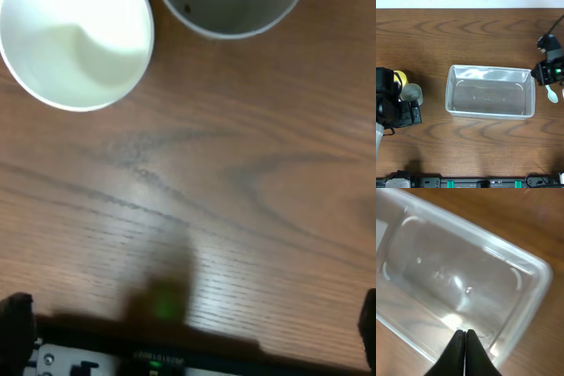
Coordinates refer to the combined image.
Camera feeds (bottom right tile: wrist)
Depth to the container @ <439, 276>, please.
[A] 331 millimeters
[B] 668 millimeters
[A]
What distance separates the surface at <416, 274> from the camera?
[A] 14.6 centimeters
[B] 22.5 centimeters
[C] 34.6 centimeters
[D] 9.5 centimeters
[C]
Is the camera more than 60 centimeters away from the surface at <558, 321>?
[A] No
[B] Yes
[A]
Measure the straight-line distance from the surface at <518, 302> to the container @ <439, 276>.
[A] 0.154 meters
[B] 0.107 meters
[A]
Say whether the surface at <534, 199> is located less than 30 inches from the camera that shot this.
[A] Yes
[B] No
[A]
